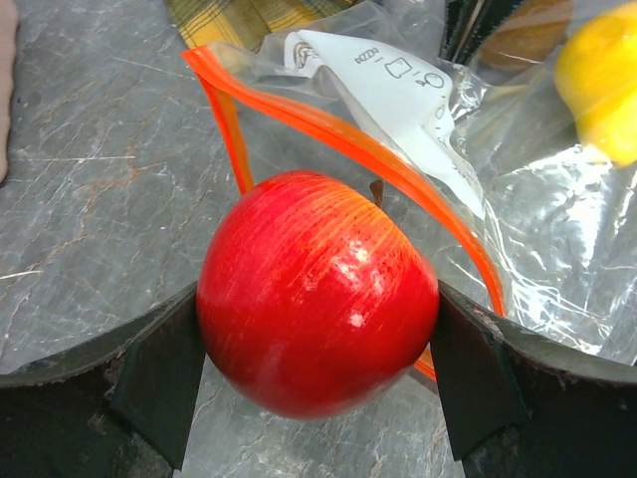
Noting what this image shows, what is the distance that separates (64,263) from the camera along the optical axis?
0.231 m

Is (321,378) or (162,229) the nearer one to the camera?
(321,378)

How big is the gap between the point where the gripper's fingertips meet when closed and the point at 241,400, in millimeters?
93

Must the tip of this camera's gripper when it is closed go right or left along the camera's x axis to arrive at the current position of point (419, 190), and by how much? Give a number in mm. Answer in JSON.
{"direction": "right", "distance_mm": 33}

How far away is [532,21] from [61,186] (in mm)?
316

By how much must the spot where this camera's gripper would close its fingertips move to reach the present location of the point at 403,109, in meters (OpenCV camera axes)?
(0.033, -0.070, 0.002)

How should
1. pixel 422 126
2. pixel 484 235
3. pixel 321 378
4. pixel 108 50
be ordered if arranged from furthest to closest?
pixel 108 50 > pixel 484 235 > pixel 422 126 > pixel 321 378

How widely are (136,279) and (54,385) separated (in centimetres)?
17.8

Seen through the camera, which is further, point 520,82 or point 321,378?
point 520,82

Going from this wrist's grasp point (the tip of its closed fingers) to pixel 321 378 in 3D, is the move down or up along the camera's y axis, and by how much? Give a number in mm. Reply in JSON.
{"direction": "down", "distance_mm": 19}

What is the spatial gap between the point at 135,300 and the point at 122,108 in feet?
0.457

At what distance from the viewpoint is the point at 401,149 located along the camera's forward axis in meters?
0.146

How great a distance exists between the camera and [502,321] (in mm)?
103

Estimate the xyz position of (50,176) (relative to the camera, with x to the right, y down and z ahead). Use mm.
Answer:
(-180, -40, 252)

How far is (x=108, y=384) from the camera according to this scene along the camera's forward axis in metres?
0.076

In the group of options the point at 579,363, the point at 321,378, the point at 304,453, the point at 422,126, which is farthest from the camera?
the point at 304,453

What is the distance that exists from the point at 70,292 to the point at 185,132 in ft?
0.399

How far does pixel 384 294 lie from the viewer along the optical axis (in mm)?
105

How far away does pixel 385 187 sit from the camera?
0.789 ft

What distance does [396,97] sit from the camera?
0.154m

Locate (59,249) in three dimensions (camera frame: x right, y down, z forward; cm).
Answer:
(-16.2, 0.7, 23.4)

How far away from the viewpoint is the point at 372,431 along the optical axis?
0.194m

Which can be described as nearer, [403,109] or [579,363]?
[579,363]

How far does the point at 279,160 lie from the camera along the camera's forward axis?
250 millimetres

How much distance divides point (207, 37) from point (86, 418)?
27.8 cm

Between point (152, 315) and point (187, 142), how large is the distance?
0.577 feet

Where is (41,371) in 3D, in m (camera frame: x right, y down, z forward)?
(-0.052, 0.025, 0.071)
